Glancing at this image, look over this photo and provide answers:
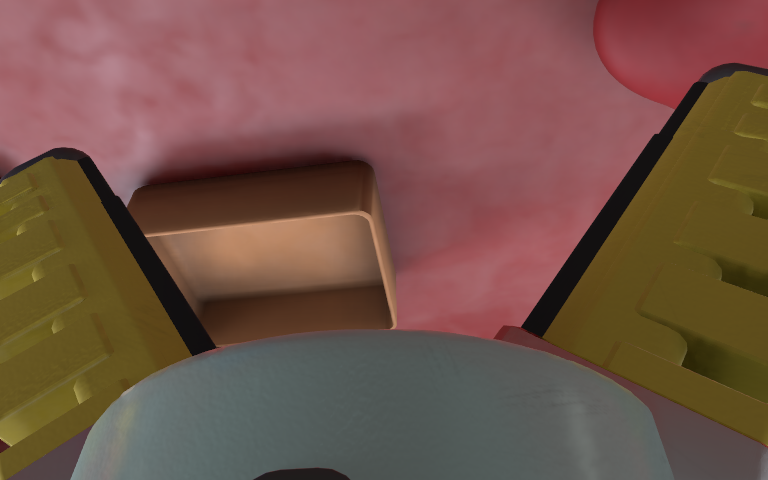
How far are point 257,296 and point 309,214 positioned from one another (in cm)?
14.4

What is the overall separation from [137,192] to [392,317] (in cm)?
18.6

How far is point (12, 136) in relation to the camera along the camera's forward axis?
1.125 feet

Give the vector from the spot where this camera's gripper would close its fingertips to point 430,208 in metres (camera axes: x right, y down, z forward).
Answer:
(0.031, -0.007, 0.268)

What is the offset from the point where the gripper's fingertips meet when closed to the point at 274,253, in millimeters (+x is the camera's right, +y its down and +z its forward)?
(-80, 24, 295)

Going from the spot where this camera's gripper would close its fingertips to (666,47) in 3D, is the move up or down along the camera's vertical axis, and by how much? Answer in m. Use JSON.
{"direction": "up", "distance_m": 0.059}

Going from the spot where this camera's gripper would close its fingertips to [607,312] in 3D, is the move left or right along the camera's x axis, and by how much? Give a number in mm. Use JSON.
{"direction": "right", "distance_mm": 26}

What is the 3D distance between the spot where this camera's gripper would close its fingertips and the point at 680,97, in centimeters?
17.4

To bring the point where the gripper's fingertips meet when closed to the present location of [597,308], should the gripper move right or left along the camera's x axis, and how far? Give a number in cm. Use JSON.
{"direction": "right", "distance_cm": 2.5}

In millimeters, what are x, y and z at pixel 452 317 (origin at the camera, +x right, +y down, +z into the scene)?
(57, 65, 475)

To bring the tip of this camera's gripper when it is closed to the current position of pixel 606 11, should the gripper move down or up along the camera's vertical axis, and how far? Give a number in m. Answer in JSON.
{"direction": "up", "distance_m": 0.074}

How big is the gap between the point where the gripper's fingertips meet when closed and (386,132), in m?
0.23

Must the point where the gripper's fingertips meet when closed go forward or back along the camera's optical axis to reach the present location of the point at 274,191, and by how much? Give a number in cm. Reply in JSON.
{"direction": "forward", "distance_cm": 22.5}

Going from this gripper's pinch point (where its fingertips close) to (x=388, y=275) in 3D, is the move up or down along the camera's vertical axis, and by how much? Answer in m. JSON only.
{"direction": "down", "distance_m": 0.038}

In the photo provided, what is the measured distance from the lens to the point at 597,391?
0.05m

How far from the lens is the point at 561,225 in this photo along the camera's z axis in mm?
398

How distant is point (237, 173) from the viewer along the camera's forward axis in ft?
1.19

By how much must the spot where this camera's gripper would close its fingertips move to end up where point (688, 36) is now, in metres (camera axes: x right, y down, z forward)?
(0.115, -0.063, 0.097)

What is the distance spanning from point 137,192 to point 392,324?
0.623ft

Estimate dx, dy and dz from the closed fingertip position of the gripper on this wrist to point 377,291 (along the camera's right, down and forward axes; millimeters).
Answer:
(-5, 53, 311)
